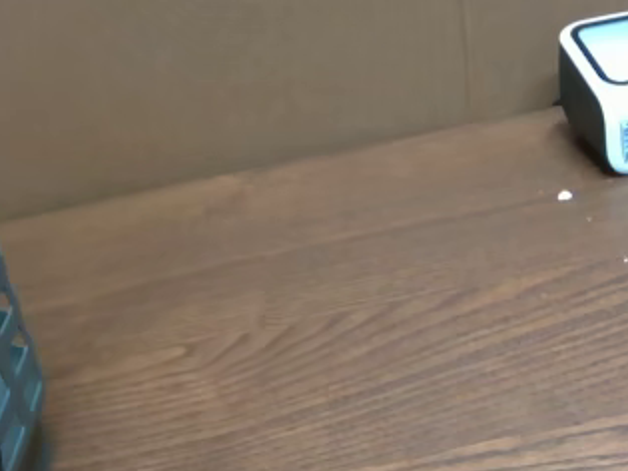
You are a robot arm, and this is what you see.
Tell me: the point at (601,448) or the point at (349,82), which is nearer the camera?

the point at (601,448)

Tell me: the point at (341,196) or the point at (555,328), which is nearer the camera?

the point at (555,328)

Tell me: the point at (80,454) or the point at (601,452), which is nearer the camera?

the point at (601,452)

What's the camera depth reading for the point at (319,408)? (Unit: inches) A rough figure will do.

approx. 13 in

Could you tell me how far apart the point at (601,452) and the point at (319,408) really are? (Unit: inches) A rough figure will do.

approx. 5 in

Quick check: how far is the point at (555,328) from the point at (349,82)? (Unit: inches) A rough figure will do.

approx. 13 in

